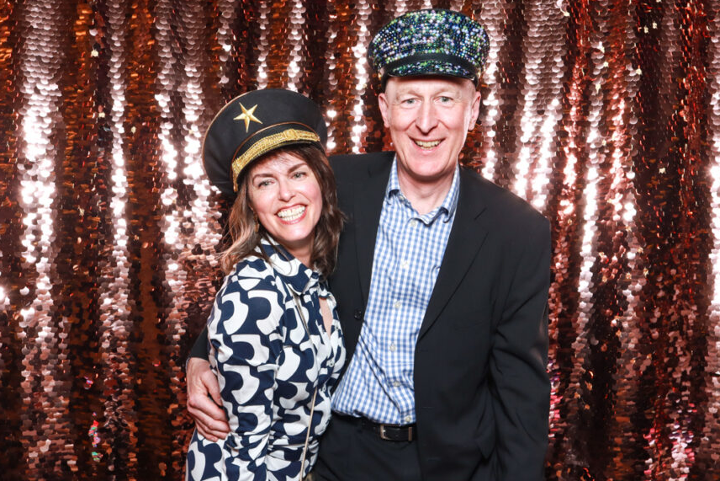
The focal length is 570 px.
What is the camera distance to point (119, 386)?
1811mm

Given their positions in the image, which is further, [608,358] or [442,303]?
[608,358]

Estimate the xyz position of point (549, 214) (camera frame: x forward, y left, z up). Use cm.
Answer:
(179, -59, 8)

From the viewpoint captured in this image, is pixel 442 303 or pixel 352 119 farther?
pixel 352 119

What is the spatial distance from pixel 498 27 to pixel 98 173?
1324 mm

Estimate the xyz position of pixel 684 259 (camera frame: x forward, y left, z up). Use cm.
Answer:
(177, -100, -6)

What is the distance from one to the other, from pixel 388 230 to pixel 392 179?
13cm

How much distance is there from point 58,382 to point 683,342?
6.37 feet

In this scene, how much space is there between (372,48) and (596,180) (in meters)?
0.84

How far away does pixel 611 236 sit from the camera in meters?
1.77

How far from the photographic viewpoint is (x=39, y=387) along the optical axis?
1.80m

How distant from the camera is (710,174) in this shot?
69.1 inches

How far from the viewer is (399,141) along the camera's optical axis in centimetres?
134

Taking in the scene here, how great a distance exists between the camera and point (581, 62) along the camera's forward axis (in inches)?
69.8

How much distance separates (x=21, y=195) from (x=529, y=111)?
5.23 ft

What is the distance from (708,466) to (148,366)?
1.77 meters

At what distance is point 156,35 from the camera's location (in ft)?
5.89

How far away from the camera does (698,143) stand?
1758mm

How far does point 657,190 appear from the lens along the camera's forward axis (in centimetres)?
176

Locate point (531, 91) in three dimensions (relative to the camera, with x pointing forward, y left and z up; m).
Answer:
(1.78, -0.53, 0.46)
